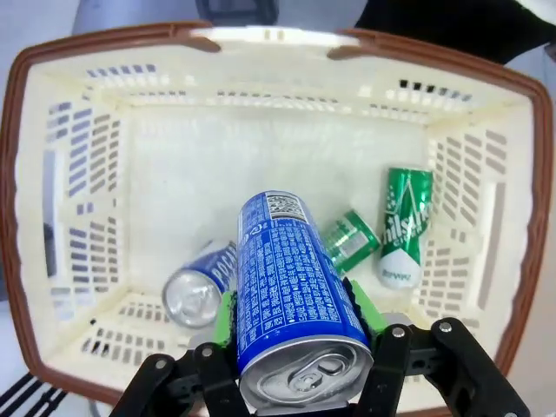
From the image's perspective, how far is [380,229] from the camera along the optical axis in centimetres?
36.1

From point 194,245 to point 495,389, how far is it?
343 millimetres

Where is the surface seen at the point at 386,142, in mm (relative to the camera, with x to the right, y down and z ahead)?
(126, -83, 349)

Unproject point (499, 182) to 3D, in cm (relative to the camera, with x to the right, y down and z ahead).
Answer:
(17.4, -2.4, 20.5)

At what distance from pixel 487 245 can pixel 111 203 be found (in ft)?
1.257

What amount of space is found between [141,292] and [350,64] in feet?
1.167

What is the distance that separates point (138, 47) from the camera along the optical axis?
0.515 feet

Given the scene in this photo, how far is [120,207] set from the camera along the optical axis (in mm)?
350

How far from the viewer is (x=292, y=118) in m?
0.348

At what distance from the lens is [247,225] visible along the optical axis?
190 mm

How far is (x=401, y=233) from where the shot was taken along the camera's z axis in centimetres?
31.5

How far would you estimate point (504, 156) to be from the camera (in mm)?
197

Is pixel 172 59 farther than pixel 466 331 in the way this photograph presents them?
Yes

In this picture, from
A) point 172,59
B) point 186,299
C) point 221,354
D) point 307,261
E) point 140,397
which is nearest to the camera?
point 140,397

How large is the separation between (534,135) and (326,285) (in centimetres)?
17.7

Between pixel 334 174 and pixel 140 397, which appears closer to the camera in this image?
pixel 140 397

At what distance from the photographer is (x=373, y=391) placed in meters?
0.079

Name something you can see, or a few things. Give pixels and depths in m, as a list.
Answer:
- green can [349,241]: 0.315 m
